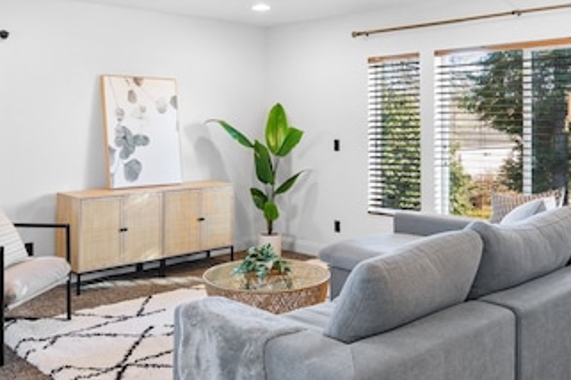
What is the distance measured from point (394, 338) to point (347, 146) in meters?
4.08

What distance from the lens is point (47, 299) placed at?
490cm

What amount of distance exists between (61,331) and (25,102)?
1.98 metres

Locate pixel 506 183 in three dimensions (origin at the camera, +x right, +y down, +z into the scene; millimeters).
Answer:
(1720, -56, 5111)

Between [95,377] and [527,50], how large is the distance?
3.74 m

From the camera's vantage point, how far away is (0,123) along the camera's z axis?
4997mm

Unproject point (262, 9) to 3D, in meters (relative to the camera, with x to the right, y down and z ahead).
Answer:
(-0.21, -1.63, 5.74)

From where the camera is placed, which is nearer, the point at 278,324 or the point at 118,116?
the point at 278,324

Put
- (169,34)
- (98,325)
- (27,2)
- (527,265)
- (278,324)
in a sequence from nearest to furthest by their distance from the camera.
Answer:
1. (278,324)
2. (527,265)
3. (98,325)
4. (27,2)
5. (169,34)

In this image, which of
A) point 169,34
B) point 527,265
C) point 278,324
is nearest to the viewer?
point 278,324

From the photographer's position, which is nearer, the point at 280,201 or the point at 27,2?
the point at 27,2

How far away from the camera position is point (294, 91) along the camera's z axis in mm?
6544

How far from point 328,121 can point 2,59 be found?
2.94 metres

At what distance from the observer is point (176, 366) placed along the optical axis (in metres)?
2.48

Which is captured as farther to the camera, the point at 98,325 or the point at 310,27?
the point at 310,27

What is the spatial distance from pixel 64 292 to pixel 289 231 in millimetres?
2404

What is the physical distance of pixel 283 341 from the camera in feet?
6.99

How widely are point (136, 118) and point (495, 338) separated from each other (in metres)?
4.11

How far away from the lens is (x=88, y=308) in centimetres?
464

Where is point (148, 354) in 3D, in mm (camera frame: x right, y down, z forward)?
(-765, 908, 3753)

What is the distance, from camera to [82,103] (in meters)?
5.47

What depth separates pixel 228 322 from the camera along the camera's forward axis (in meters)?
2.29

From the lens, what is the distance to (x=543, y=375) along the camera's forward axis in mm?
2674
